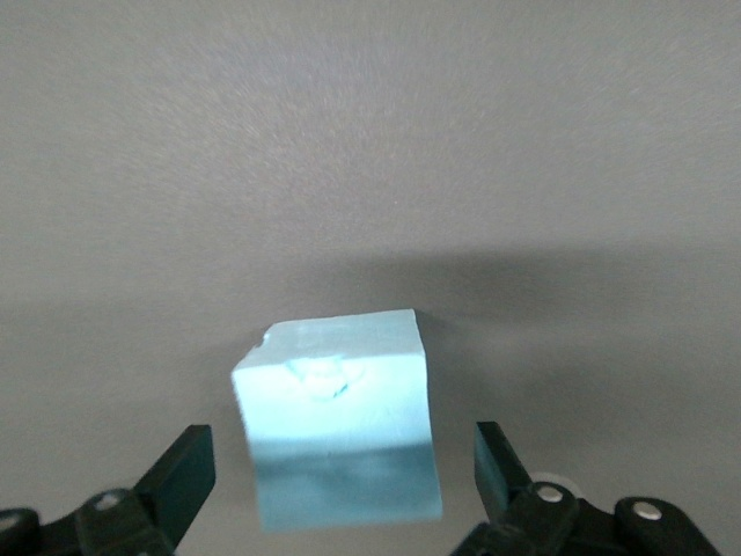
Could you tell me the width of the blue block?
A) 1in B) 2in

B

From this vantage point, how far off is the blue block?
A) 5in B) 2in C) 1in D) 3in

A

